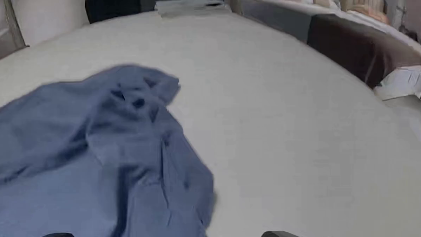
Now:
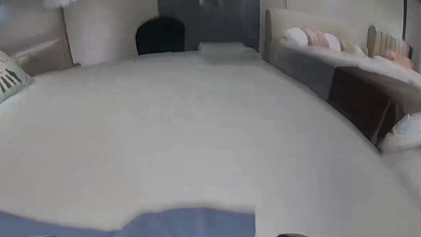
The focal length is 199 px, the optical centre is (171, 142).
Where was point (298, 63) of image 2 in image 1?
[268, 16]
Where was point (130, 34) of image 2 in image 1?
[80, 2]
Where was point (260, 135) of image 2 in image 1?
[242, 99]
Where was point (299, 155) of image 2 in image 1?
[309, 128]
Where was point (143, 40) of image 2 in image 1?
[94, 5]
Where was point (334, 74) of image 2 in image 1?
[311, 25]
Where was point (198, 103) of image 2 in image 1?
[148, 64]
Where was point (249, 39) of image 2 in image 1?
out of view
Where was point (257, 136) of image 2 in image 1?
[238, 101]
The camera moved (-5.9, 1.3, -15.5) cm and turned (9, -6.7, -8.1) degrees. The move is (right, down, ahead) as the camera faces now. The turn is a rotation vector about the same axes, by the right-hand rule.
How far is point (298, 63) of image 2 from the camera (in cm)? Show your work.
Same point in image 1: (268, 16)
Lens distortion: too large to triangulate
Estimated depth ≈ 181.4 cm
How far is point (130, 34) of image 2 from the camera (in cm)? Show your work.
Same point in image 1: (80, 2)
Lens distortion: too large to triangulate
Estimated depth ≈ 243.2 cm
